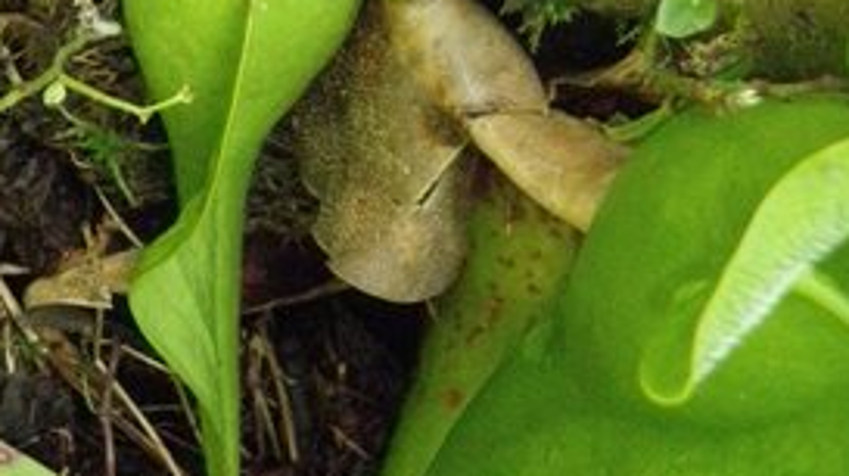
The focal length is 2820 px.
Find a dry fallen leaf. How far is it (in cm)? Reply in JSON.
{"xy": [430, 138], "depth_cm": 38.4}
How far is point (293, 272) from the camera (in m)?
0.408
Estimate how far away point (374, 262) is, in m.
0.385
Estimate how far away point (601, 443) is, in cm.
32.8
